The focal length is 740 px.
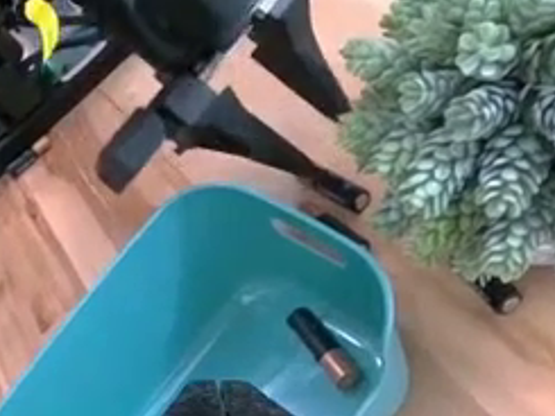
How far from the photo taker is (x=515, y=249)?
0.271m

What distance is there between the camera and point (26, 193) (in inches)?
22.73

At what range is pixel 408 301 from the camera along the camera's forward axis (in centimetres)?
38.4

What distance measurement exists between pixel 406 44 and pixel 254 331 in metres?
0.176

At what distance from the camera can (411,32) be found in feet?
1.002

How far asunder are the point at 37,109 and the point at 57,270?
158 mm

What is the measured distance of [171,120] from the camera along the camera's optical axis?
0.374 meters

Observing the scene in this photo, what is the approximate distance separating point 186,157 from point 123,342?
0.176 meters

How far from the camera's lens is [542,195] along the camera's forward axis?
0.915 feet

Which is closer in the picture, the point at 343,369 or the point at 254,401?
the point at 254,401

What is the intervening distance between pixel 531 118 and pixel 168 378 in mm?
235

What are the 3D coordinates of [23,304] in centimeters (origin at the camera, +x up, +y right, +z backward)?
(-6.9, -18.3, -50.7)

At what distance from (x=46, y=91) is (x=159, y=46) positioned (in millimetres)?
262

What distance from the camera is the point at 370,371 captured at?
367 millimetres

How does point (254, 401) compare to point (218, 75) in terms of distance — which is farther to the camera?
point (218, 75)

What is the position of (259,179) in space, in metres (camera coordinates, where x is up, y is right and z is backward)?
(0.017, -0.013, -0.474)

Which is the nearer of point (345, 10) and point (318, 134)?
point (318, 134)

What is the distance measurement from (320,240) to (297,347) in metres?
0.078

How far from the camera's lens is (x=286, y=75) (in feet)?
1.380

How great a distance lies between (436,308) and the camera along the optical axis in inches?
14.76

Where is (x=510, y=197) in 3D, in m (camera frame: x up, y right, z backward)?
(0.003, 0.078, -0.267)

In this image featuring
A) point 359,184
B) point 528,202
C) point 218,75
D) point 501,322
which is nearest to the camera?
point 528,202

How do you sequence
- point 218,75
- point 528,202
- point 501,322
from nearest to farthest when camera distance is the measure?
point 528,202, point 501,322, point 218,75
